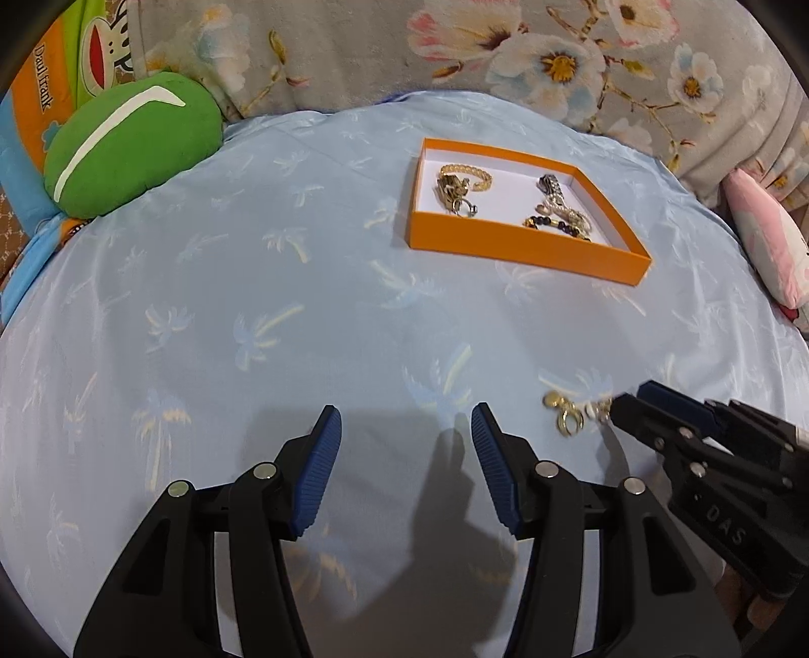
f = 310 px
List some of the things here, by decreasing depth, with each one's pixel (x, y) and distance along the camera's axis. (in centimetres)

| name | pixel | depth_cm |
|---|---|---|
| gold bracelet | [485, 183] | 30.1 |
| gold jewelry | [534, 221] | 26.4 |
| orange box lid | [445, 232] | 21.0 |
| gold jewelry | [566, 409] | 14.2 |

